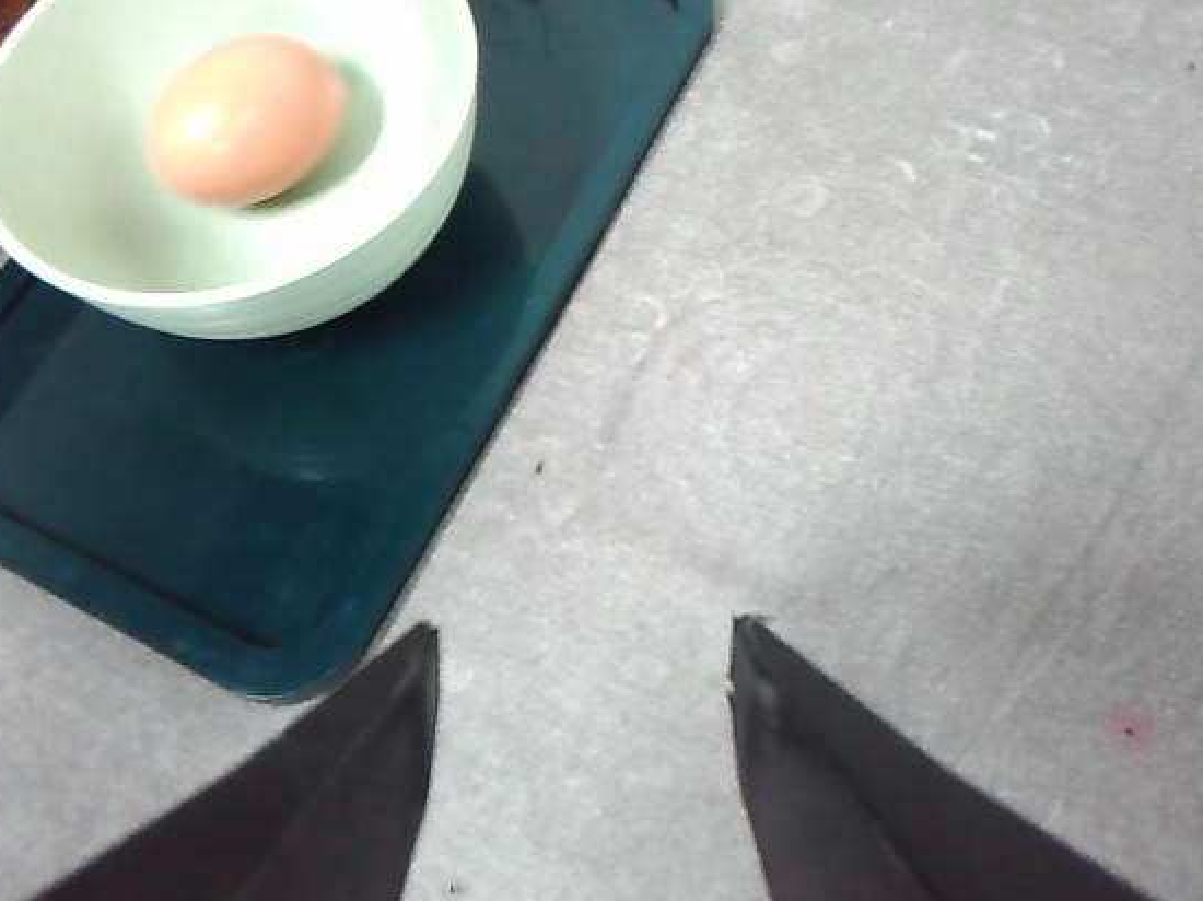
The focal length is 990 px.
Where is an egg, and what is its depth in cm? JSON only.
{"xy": [248, 116], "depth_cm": 27.8}
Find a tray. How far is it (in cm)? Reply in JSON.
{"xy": [235, 499], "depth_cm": 27.4}
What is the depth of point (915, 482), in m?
0.263
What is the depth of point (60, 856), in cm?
24.4
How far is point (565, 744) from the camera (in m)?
0.245
